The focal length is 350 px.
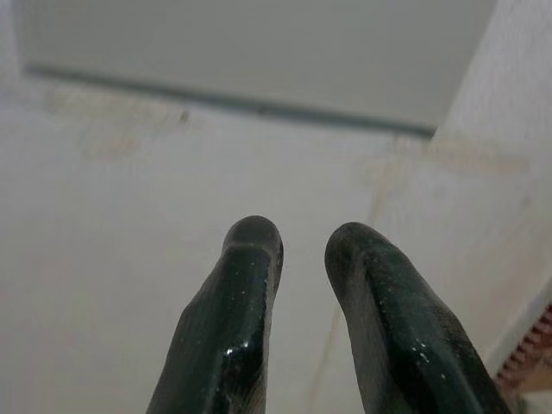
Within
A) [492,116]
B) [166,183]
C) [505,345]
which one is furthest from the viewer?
[505,345]

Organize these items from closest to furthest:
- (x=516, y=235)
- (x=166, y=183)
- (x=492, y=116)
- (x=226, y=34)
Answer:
1. (x=226, y=34)
2. (x=166, y=183)
3. (x=492, y=116)
4. (x=516, y=235)

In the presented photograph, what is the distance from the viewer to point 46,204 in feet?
0.88

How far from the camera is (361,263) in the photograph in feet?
0.25

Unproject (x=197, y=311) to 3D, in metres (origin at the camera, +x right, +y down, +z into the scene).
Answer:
(-0.015, 0.019, 0.062)

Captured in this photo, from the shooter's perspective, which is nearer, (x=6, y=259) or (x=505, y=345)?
(x=6, y=259)

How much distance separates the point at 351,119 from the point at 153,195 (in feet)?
0.56

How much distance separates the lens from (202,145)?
27.0 centimetres

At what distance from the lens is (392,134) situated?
0.30 metres

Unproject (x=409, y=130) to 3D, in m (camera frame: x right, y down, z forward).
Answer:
(0.113, -0.066, 0.304)

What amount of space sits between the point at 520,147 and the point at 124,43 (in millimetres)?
363

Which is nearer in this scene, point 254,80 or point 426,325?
point 426,325

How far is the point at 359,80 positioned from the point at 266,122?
0.256 feet

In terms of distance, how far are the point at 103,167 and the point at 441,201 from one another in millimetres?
311

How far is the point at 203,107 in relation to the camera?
0.26 m

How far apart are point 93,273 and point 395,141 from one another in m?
0.29

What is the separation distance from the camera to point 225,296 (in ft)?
0.20

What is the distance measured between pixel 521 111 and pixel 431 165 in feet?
0.31

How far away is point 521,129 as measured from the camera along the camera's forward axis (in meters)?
0.33

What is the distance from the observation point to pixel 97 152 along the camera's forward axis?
0.26 metres

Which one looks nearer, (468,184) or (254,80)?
(254,80)

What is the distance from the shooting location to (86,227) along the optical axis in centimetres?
28.5

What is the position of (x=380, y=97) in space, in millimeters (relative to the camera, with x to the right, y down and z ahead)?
(81, -87, 281)
